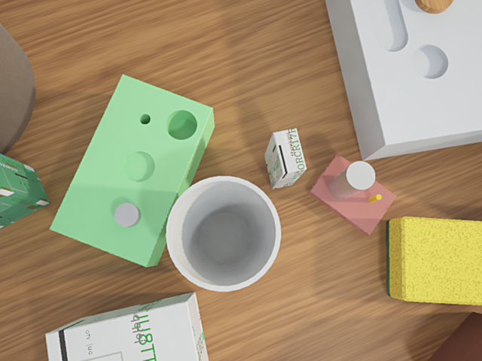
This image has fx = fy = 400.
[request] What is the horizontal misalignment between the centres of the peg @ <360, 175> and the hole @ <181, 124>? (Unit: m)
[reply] 0.139 metres.
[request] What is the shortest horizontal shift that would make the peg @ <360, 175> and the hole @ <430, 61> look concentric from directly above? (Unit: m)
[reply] 0.116 metres.
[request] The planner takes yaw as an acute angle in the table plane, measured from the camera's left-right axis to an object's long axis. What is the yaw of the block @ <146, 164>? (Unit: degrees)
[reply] 69 deg.
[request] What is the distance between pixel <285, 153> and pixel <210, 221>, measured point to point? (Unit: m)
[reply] 0.096 metres.
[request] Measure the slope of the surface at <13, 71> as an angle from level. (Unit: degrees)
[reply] 87 deg.
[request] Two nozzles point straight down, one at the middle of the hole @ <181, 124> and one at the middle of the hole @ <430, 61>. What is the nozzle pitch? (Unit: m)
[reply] 0.205 metres.
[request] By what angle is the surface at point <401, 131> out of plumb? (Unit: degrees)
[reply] 90 deg.
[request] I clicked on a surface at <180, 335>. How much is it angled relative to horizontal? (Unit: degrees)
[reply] 0 deg.
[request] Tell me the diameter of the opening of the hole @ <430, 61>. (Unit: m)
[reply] 0.030 metres.
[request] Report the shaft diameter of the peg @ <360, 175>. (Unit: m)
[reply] 0.021 metres.
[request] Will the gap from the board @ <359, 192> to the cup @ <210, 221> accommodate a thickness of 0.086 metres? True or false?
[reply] False.
